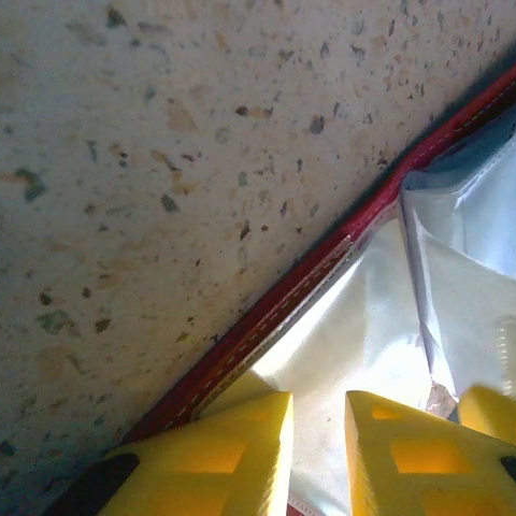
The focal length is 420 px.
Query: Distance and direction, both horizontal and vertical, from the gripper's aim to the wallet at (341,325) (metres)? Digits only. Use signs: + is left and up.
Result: [-0.006, 0.013]
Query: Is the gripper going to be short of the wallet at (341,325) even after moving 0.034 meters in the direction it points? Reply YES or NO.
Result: NO.
